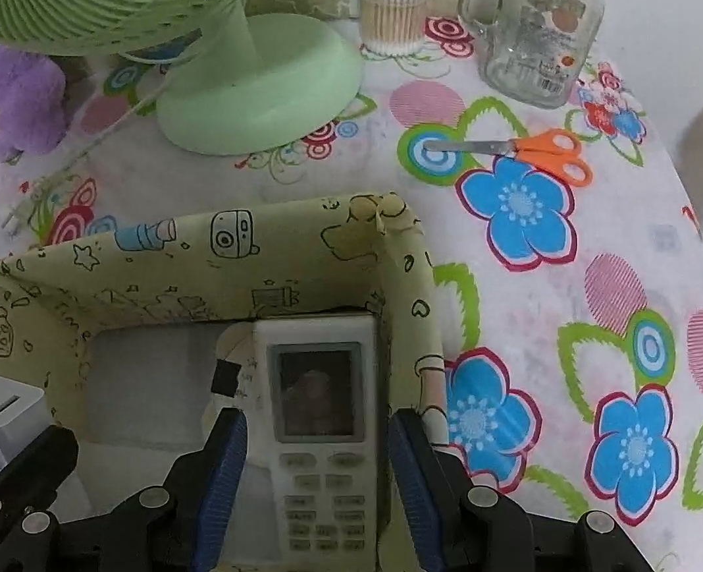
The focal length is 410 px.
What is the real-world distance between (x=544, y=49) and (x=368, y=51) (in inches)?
6.03

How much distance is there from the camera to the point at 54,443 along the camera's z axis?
0.100 meters

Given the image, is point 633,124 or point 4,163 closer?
point 633,124

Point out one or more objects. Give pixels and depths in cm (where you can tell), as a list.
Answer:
- white remote control [324, 440]
- yellow-green fabric storage box [202, 262]: 15.0 cm
- cotton swab jar [393, 5]: 25.9 cm

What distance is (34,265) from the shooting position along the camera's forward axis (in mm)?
141

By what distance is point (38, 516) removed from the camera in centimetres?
5.5

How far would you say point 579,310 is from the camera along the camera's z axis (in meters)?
0.219

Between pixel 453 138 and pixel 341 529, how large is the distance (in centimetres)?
25.0

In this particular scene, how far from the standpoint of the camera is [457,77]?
294mm

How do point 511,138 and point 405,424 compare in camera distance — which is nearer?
point 405,424

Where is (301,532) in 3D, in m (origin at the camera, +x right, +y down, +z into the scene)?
(-0.020, 0.106, 0.151)

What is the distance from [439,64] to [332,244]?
247 mm

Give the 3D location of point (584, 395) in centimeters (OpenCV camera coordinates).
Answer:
(13.6, 6.0, 20.1)

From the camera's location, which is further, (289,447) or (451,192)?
(451,192)

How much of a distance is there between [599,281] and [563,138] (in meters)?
0.119

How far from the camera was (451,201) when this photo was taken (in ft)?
0.817

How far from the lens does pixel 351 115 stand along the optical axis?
280 mm

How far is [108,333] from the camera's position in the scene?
8.34 inches
